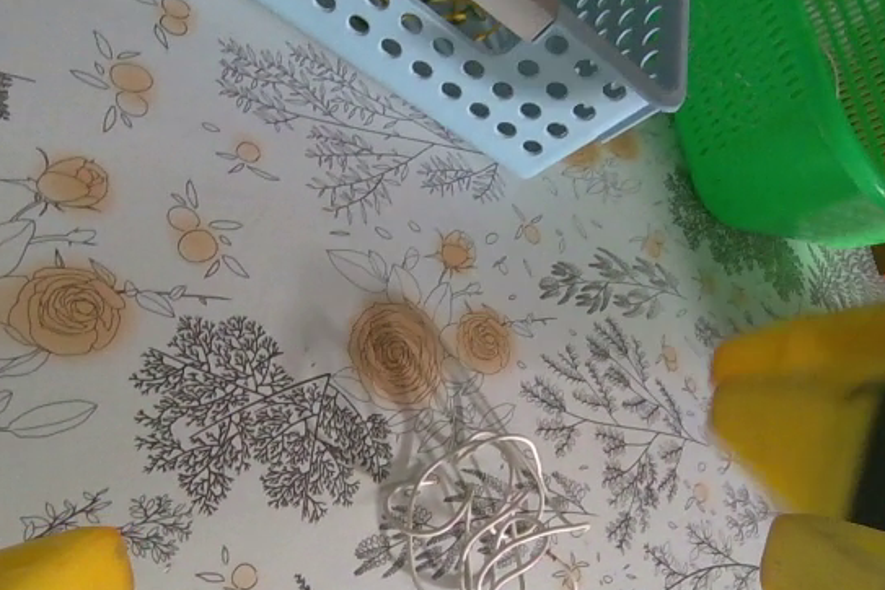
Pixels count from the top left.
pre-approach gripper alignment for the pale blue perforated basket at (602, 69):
right by 0.059 m, then up by 0.054 m
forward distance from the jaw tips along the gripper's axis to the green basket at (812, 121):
0.242 m
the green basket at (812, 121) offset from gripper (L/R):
right by 0.178 m
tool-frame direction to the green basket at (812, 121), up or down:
up
